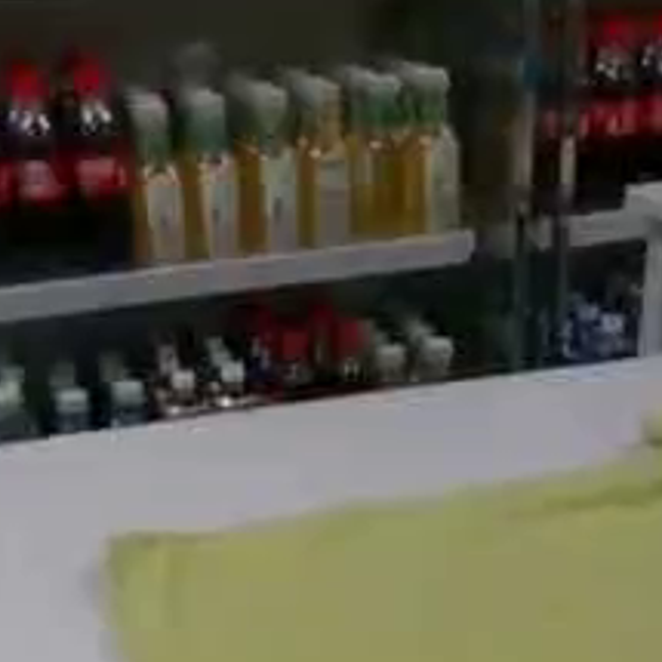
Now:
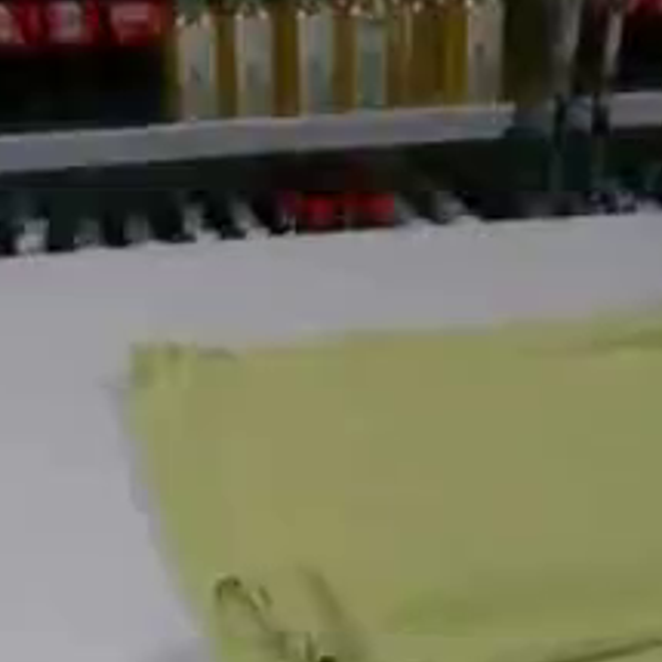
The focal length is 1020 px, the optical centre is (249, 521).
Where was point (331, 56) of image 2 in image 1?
[294, 197]
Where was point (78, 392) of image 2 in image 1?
[58, 600]
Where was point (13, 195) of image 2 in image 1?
out of view
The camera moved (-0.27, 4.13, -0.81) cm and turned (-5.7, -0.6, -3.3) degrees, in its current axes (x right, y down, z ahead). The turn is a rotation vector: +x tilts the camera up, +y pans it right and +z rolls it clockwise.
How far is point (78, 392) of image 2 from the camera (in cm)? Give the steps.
Match in image 1: (58, 600)
Lens distortion: small
With the camera's turn undone = (58, 600) rotated by (5.7, 0.6, 3.3) degrees = (68, 488)
Shift in y = 488 - 392 = 96 px
Pixels from centre = 488 - 521 = -33 px
Depth = (focal length * move down - pixels from centre * move ahead) / shift = (1020 * 4.13 - (-33) * (-0.81)) / 96 = (4212.6 - 26.73) / 96 = 4185.87 / 96 = 43.6 cm
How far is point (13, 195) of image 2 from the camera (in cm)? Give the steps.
Match in image 1: out of view, so can't triangulate
Estimated depth ≈ 144.7 cm
